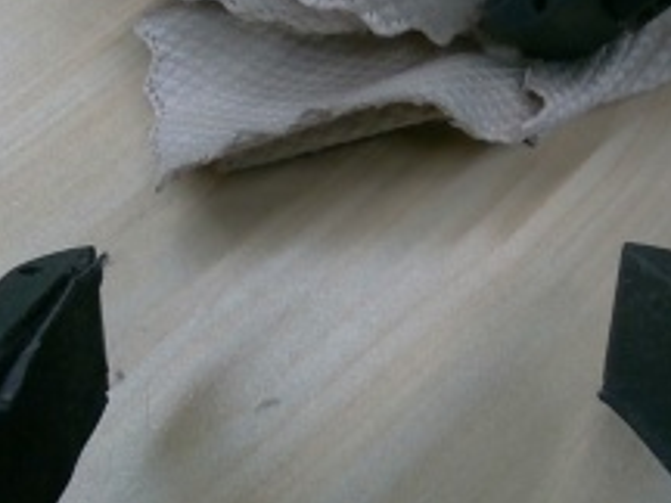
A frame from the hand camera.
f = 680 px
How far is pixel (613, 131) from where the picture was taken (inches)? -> 5.5 inches
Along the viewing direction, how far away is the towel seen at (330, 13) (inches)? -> 5.1 inches
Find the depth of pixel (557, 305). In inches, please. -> 4.9 inches
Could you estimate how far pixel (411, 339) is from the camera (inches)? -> 4.8 inches
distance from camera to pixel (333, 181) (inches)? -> 5.4 inches
